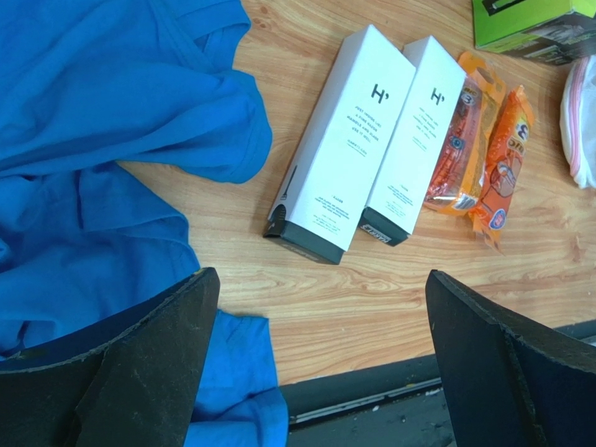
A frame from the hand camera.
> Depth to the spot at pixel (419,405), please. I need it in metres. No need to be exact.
0.40 m
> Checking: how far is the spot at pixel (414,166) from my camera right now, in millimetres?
331 mm
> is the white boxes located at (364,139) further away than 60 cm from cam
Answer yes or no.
No
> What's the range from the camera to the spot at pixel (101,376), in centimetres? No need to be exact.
7 cm
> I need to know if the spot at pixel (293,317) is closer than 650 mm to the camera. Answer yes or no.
Yes
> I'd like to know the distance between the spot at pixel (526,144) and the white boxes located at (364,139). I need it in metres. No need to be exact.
0.30 m
